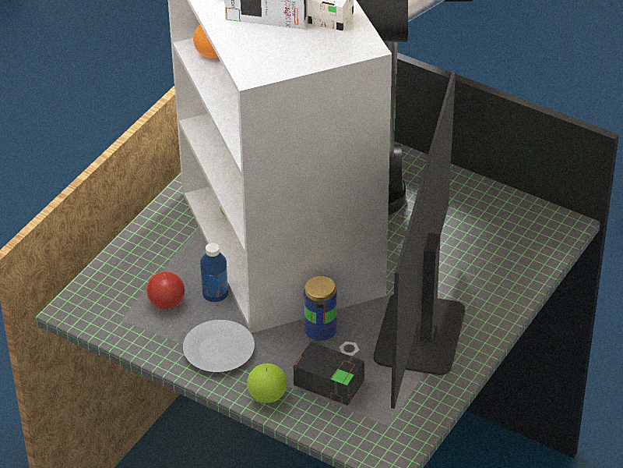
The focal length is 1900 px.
[request] So how far away from us is the plate seen at x=218, y=345 in this picture (meters)? No need to be exact.
[reply] 4.1m.
[request] Could you work out the distance between point x=339, y=51 and the bottle seen at x=213, y=274 (meters)? No need to be exact.
[reply] 0.7m.
[request] quick check: point x=133, y=430 or the bottle seen at x=213, y=274 closer to cam?
[reply] The bottle seen at x=213, y=274.
[request] Is the box seen at x=329, y=373 more than 2m from where the picture was taken?
[reply] Yes.
[request] Estimate the distance between the camera and point x=236, y=281. Give it in meters. No need to be exact.
[reply] 4.2m.
[request] How far into the scene is the monitor seen at x=417, y=274, counting from the camera (meters)? No need to be exact.
[reply] 3.9m.
[request] farther from camera: point x=219, y=249 or point x=19, y=436?
[reply] Point x=19, y=436.
